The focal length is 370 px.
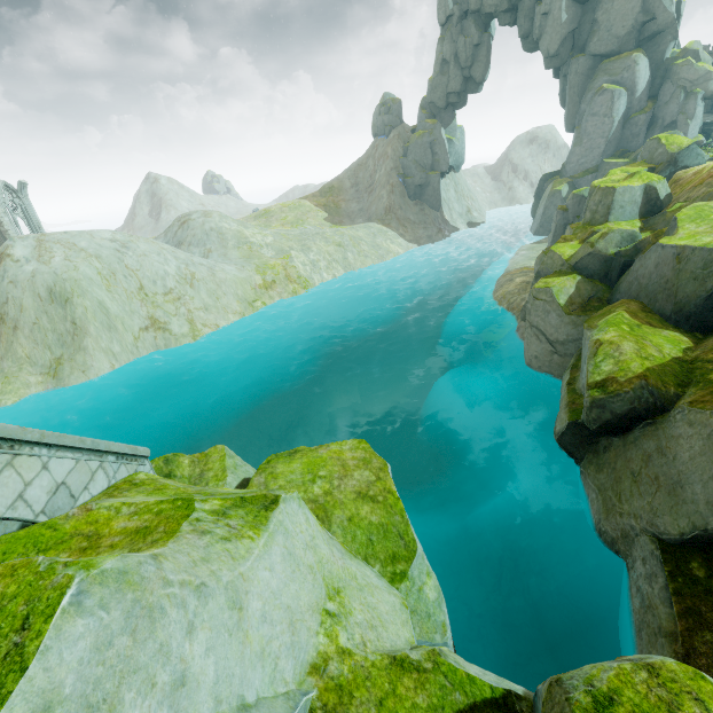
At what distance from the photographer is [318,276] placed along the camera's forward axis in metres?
38.1

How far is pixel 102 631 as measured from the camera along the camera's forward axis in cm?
241

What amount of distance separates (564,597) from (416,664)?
30.5 ft

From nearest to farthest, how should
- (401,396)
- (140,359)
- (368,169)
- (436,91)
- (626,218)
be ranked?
1. (626,218)
2. (140,359)
3. (401,396)
4. (436,91)
5. (368,169)

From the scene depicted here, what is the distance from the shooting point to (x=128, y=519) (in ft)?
14.4

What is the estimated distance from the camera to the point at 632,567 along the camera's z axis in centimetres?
909

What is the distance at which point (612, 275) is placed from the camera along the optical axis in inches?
647

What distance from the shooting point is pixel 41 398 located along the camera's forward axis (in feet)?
76.1

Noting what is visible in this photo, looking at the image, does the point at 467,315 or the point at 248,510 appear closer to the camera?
the point at 248,510

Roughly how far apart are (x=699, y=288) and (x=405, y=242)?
38.7 metres

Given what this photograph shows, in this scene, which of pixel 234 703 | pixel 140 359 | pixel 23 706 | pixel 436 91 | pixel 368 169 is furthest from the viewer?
pixel 368 169

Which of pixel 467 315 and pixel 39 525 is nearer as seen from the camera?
pixel 39 525

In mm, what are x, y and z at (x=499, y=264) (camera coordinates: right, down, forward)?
(14391, -9312, 36905)

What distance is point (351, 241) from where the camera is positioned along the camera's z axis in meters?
42.8

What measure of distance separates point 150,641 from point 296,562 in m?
2.33

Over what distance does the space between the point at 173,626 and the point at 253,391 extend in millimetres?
24670

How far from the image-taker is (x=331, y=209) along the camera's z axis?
53610mm

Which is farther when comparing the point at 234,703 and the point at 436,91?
the point at 436,91

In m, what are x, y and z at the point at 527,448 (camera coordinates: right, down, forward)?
(7.28, 3.91, 15.59)

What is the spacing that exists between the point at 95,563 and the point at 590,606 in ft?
43.3

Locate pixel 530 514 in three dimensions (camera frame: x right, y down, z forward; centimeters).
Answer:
(612, 554, 1295)

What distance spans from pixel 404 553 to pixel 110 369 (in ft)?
83.8

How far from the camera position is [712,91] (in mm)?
36351
